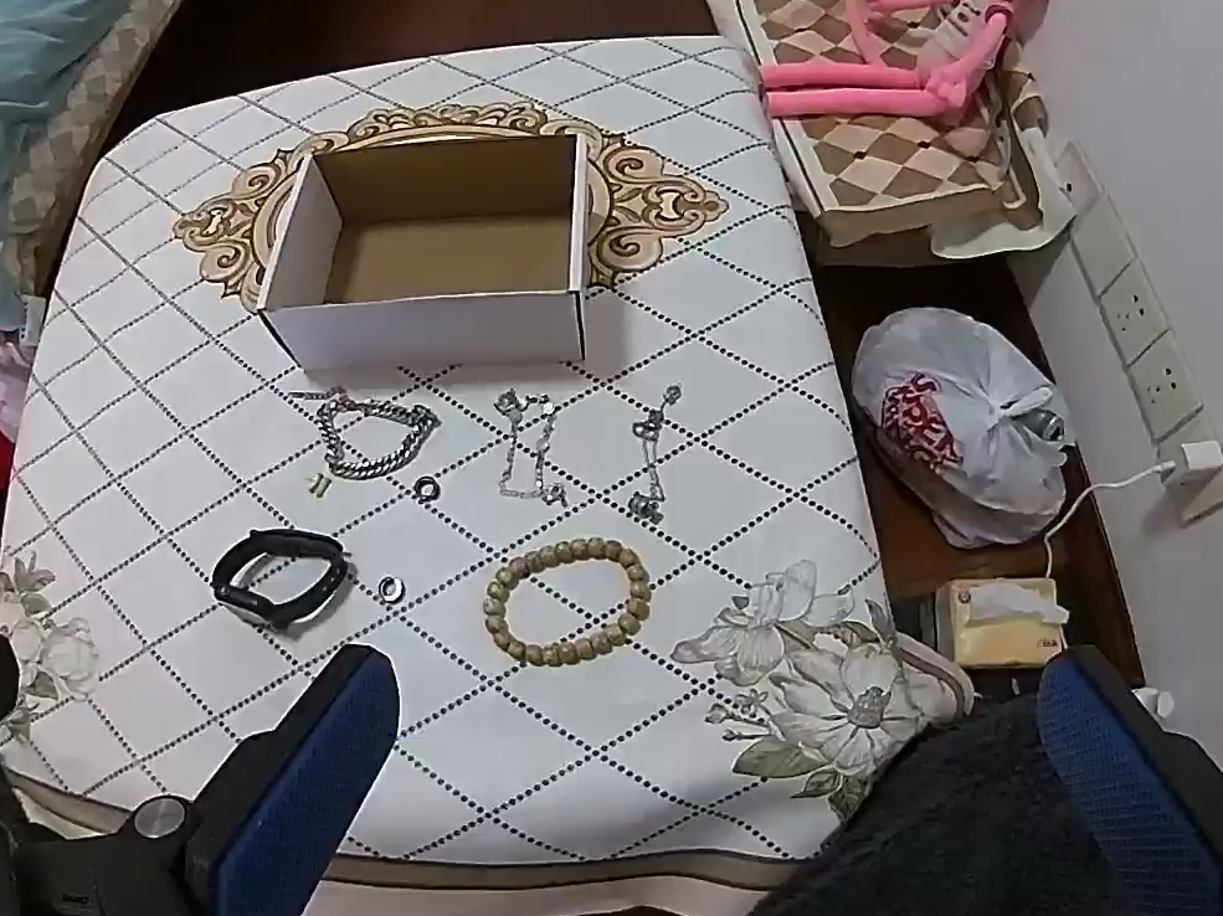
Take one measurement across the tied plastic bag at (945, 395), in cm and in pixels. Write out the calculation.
Real size ≈ 31.5 cm
Edges: (883, 319), (1050, 523)
Size in the image = √((1050 − 883)² + (523 − 319)²) = 264 px
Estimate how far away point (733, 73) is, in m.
0.569
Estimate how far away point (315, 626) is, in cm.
36.3
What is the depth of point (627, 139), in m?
0.526
